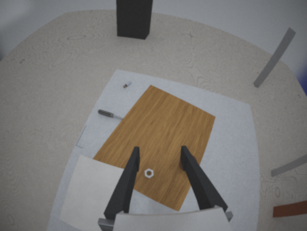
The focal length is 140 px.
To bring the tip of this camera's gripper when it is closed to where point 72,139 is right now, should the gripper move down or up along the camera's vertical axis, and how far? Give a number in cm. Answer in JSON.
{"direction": "down", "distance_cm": 18.7}

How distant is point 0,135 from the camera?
1023 mm

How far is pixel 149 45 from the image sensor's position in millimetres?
2239

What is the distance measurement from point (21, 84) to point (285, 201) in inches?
166.11

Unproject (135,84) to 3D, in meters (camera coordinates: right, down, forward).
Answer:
(-0.082, -0.138, 0.604)

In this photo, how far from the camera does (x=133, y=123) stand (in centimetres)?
49.7

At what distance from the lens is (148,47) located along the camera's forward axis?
2.187 meters

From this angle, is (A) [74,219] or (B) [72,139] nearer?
(A) [74,219]

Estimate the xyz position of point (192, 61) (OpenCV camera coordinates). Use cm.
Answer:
(65.1, -88.7, 210.5)

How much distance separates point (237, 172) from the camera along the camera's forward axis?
16.74 inches

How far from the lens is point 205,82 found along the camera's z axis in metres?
1.837

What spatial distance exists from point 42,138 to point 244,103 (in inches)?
69.96

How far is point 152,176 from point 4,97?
268.7 cm

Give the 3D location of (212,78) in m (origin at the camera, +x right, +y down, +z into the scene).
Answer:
(0.898, -0.563, 1.925)

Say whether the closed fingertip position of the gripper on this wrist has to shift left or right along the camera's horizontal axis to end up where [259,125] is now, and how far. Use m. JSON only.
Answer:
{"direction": "right", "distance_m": 1.462}

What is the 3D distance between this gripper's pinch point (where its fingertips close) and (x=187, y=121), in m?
0.362

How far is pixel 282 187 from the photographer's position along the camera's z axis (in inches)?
41.51

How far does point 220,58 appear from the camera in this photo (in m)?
2.335

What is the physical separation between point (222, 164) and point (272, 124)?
76.78 inches

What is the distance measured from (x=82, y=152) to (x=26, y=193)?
1255 mm

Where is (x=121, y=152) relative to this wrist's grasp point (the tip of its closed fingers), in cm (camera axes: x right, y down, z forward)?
(-11.2, 6.7, 24.7)

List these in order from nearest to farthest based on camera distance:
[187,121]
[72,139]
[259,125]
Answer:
[187,121], [72,139], [259,125]

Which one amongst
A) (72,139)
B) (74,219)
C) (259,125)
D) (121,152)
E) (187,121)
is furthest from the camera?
(259,125)

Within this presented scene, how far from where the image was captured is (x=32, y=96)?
141.2 centimetres

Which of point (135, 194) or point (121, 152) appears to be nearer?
point (135, 194)

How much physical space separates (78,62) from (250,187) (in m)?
2.394
